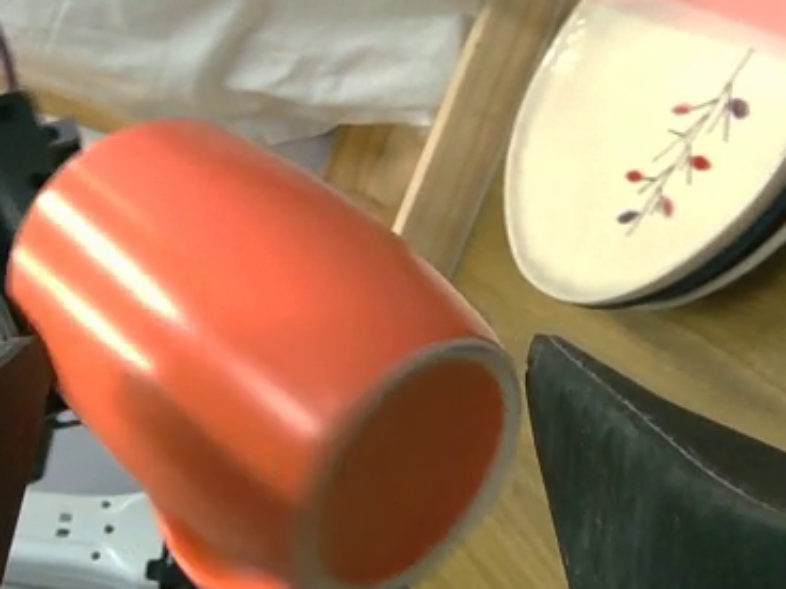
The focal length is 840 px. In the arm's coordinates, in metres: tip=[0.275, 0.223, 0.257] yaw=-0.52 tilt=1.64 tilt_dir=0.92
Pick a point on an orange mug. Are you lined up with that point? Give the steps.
Orange mug: at (308, 402)
Going straight down, the gripper lands at: (283, 356)
Offset right in the image ~ 0.007 m
Offset up in the image ~ -0.014 m
Image right, in the arm's axes = (cos(yaw), sin(yaw)) = (cos(-0.52), sin(-0.52)) = (0.868, -0.497)
Image up, in the arm's axes = (-sin(yaw), cos(yaw)) = (0.497, 0.868)
Move = offset right * image right + offset up * image up = 0.007 * (0.868, -0.497) + (-0.014) * (0.497, 0.868) = (-0.001, -0.016) m
Target = tip + move = (0.275, 0.223) + (-0.001, -0.016) = (0.274, 0.207) m
Length of the move = sqrt((-0.001)**2 + (-0.016)**2) = 0.016 m
Lined up (within 0.02 m)? 0.016 < 0.02, so yes
